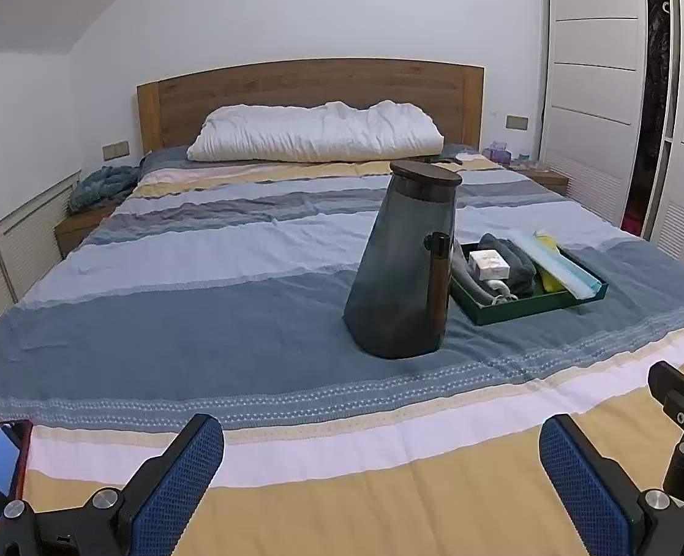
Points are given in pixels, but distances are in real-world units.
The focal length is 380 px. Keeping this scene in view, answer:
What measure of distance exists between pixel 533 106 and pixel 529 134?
188mm

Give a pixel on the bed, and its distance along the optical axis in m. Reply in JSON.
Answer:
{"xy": [266, 315], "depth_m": 0.570}

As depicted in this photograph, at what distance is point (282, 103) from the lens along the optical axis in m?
1.750

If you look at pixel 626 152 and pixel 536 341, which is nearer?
pixel 536 341

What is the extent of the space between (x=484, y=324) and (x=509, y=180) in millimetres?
1001

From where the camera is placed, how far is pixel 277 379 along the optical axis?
446mm

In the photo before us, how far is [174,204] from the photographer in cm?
113.6

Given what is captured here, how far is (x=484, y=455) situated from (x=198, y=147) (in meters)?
1.507

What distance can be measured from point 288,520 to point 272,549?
0.032 meters

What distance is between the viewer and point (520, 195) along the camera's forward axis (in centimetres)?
114.6

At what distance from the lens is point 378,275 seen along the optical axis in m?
0.466

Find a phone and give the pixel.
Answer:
[5,465]

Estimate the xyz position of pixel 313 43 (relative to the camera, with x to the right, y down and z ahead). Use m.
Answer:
(-0.172, -1.200, 1.664)

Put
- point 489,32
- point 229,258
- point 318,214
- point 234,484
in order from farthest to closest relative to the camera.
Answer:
point 489,32 → point 318,214 → point 229,258 → point 234,484

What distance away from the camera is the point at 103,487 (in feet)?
0.967

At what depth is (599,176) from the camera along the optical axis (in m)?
1.634

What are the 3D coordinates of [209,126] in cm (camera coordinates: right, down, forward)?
(-57.3, -65.3, 146.1)

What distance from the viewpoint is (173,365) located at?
467 millimetres

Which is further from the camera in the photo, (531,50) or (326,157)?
(531,50)
